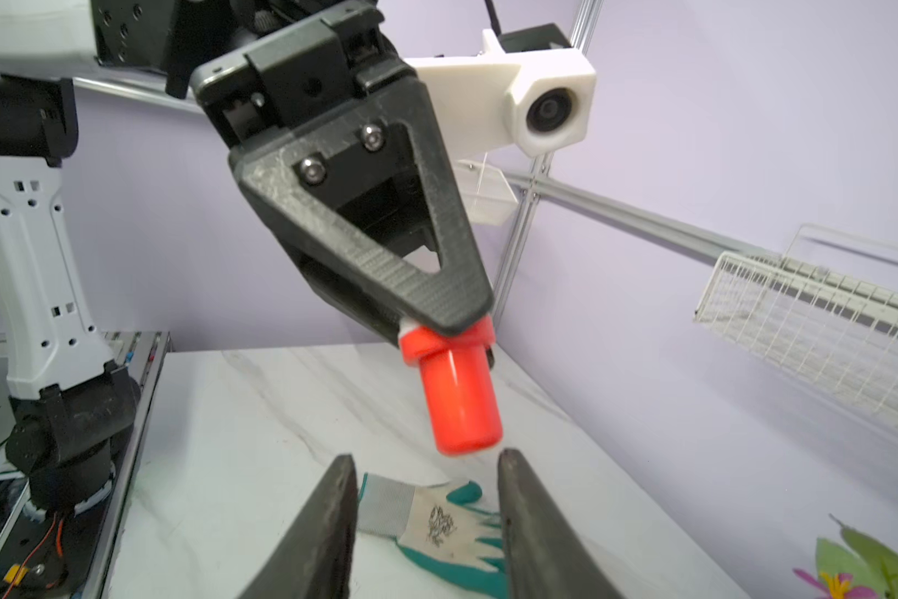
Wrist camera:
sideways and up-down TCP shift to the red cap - 7 mm right, 24 mm up.
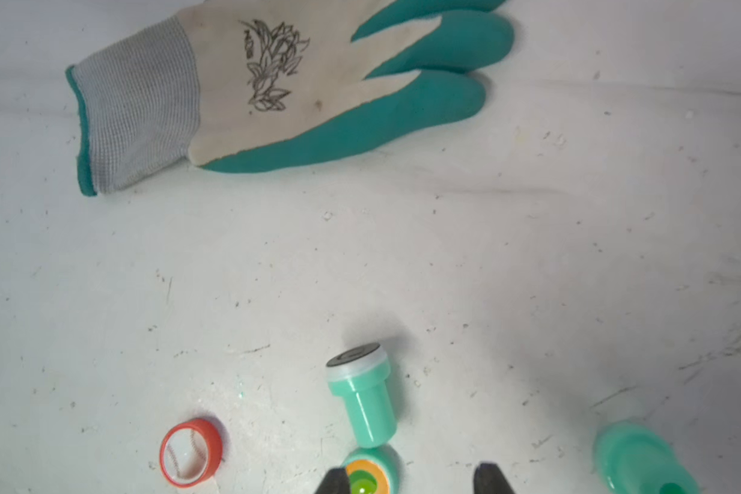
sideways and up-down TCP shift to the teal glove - 43 mm left, 80 mm up.
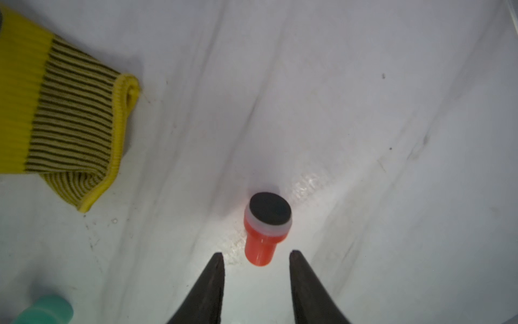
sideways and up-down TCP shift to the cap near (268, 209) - 6 mm right, 19 mm up.
